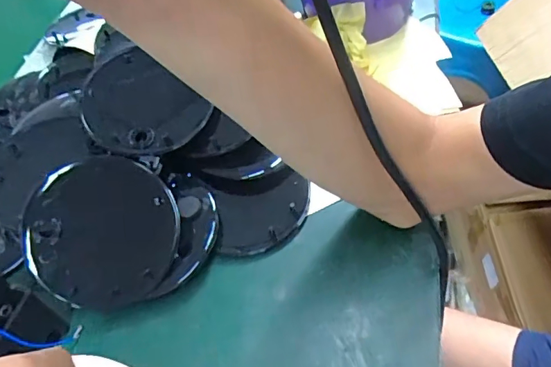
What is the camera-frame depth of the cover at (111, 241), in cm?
32.6
